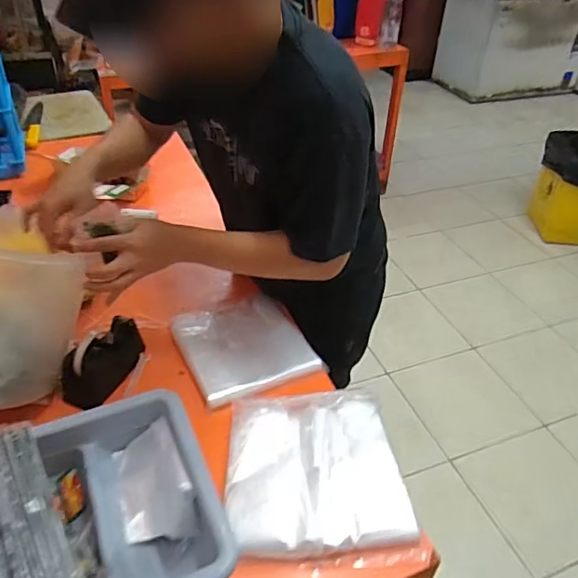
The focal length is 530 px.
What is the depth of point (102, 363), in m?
0.85
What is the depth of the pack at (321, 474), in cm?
76.3
